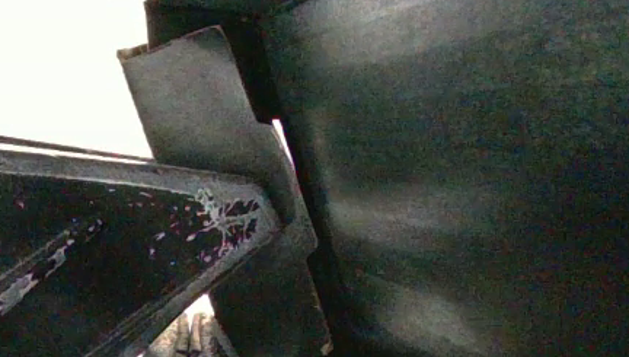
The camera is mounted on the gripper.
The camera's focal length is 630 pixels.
Prompt: In this picture, how far from the camera is the spot at pixel [176, 149]?
Response: The depth is 0.135 metres.

Prompt: What's the range from the camera to the spot at pixel [118, 178]?
Response: About 0.105 metres.

Prompt: Estimate the distance that separates the spot at pixel [187, 343] and the spot at pixel [176, 149].
Response: Straight line: 0.043 metres.

Prompt: How far is it from the spot at pixel [222, 177] over to the spot at pixel [222, 24]?
Response: Roughly 0.038 metres in a straight line.

Prompt: The spot at pixel [222, 177] is how far from the camera?
Response: It's 0.117 metres away.

